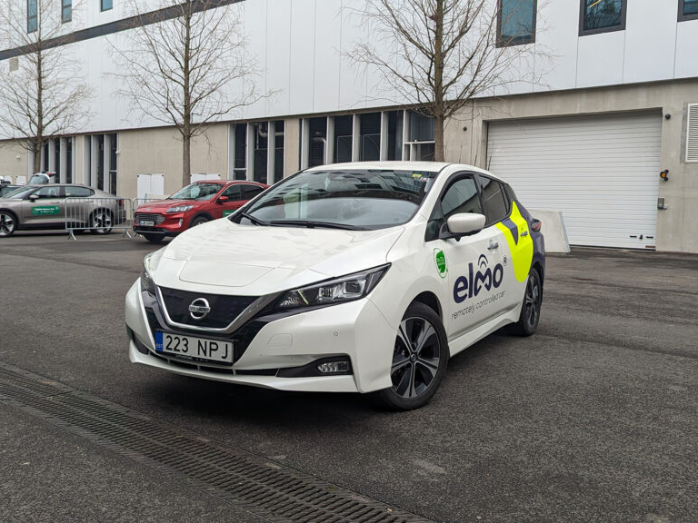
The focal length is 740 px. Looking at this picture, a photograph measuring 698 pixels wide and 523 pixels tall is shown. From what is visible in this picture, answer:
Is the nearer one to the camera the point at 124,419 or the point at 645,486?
the point at 645,486

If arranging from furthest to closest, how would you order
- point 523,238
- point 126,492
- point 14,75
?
point 14,75 → point 523,238 → point 126,492

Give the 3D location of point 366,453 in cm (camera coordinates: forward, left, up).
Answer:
(392, -9, -101)

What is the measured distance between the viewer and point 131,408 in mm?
4593

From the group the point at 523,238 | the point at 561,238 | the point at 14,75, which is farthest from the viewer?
the point at 14,75

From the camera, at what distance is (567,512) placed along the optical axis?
3.28 m

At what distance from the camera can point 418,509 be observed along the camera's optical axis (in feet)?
10.7

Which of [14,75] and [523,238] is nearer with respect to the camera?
[523,238]

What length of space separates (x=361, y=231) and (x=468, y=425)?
54.4 inches

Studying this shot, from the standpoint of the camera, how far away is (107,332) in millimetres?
6897

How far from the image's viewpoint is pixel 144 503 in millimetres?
3190

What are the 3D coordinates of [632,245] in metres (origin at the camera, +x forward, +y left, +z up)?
(19.94, -7.37, 0.41)

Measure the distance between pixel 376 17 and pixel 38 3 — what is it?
62.6ft

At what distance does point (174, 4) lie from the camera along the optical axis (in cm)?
2783

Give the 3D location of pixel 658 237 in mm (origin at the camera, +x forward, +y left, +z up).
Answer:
(19375, -7815, 609)

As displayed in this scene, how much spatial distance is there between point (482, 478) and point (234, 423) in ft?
4.93

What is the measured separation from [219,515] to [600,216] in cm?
1892

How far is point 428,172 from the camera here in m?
5.59

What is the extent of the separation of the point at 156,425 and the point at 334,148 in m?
22.2

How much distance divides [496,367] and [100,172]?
3271 centimetres

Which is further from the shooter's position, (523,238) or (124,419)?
(523,238)

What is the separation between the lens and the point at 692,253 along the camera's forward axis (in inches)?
744

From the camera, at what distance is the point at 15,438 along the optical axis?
3.92m
